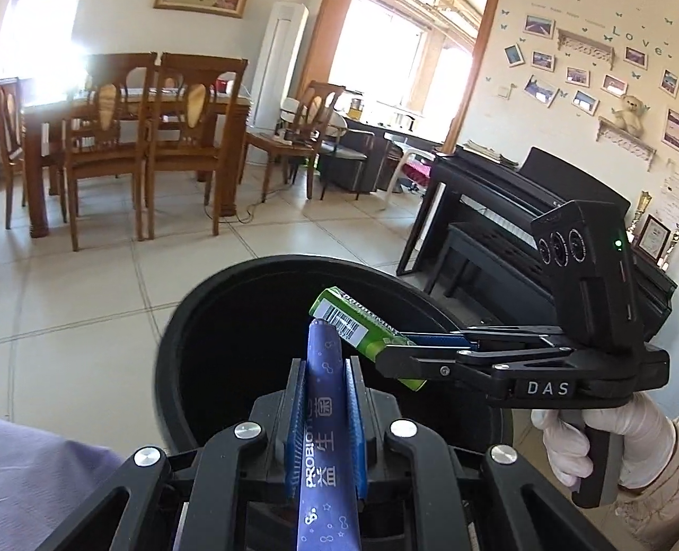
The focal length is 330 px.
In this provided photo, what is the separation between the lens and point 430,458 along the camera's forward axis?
66mm

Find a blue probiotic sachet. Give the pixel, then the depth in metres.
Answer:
(325,443), 0.094 metres

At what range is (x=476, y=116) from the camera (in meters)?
1.844

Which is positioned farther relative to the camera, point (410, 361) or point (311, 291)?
point (311, 291)

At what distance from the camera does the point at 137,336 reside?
1.017 metres

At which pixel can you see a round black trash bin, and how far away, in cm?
(206,316), 22.5 cm

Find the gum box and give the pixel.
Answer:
(360, 330)

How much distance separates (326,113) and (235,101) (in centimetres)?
116.6

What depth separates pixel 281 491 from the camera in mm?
63

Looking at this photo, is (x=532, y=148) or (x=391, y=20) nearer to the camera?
(x=532, y=148)

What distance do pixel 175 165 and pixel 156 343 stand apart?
99.3 centimetres

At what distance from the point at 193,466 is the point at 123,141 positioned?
6.178 ft

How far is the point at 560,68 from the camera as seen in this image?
1.249 metres

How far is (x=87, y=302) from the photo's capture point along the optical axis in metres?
1.052

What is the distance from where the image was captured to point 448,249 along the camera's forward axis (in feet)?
4.919

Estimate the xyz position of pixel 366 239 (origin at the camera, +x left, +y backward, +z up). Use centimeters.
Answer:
(-18.7, -229.9, 25.4)

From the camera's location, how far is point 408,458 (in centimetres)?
6.9

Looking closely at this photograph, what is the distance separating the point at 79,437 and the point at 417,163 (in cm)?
321.4

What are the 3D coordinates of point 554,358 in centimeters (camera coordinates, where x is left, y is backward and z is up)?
(-10.7, -13.3, -4.0)

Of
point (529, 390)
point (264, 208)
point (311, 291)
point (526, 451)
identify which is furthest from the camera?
point (264, 208)
